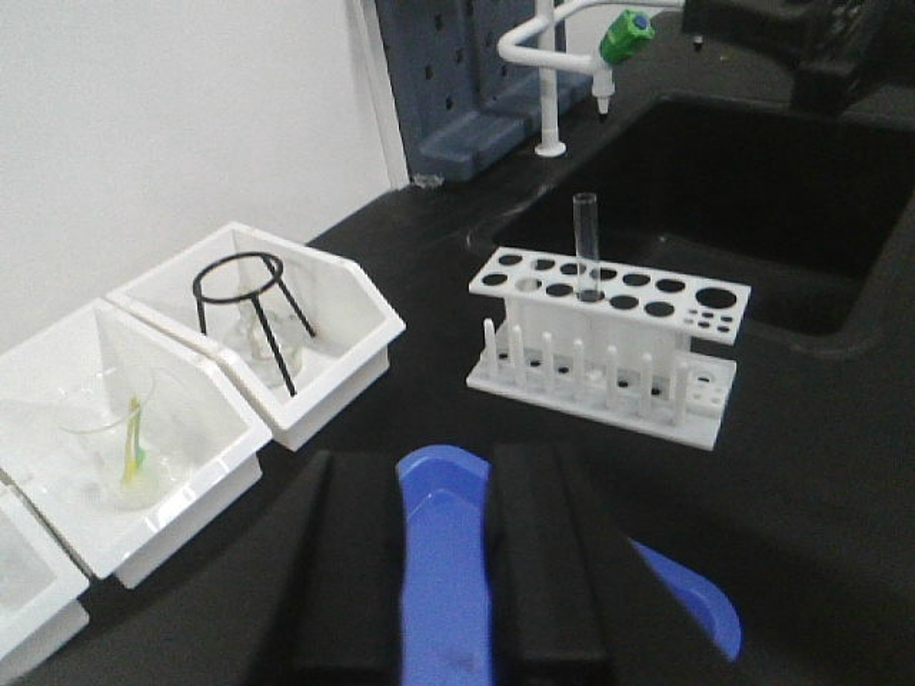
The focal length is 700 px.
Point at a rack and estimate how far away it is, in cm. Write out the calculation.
Pixel: (609, 339)
Opposite edges: (586, 416), (614, 263)
Apparent span = sqrt((614 - 586)**2 + (416 - 263)**2) = 156 px
Actual span ~ 13.7 cm
Depth = focal length * actual span / apparent span = 700 * 13.7 / 156 = 61.5 cm
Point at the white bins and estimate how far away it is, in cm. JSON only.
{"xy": [215, 386], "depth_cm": 55.9}
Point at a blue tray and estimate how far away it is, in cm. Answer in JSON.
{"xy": [443, 556], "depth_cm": 52.5}
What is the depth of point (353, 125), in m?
0.935
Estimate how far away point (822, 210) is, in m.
1.020
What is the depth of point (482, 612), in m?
0.488
